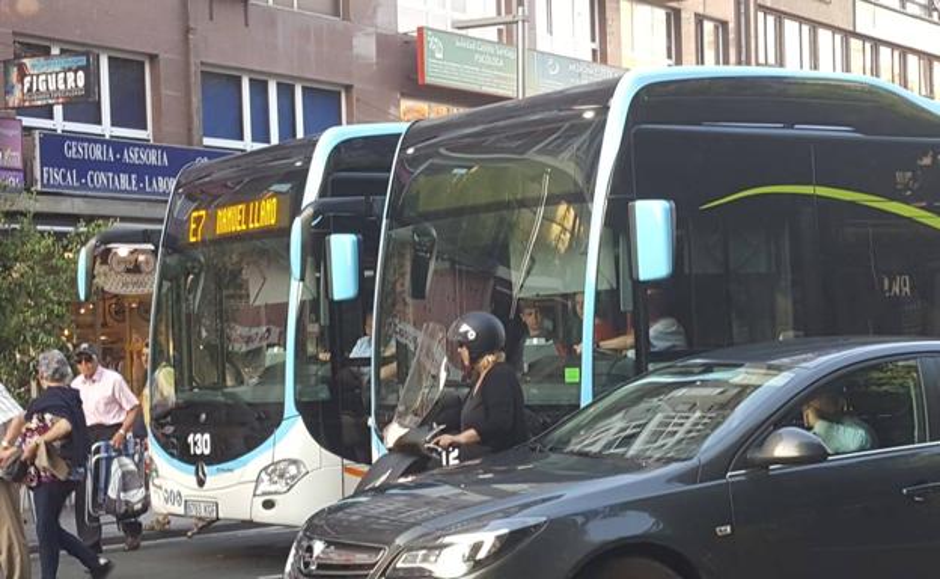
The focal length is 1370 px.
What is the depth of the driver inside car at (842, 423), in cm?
601.2
